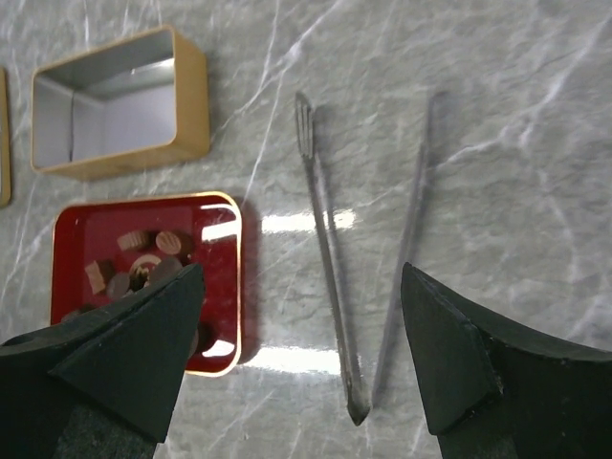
(1) distance camera the surface at (107, 164)
Answer in inches. Return JSON.
Solution: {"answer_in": 15.1}
(2) how far away is the surface at (83, 207) from the surface at (348, 409)
Answer in inches. Return JSON.
Solution: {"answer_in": 13.7}
(3) Determine whether the surface at (83, 207) or the surface at (439, 119) is closer to the camera. Return JSON.
Solution: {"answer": "surface at (439, 119)"}
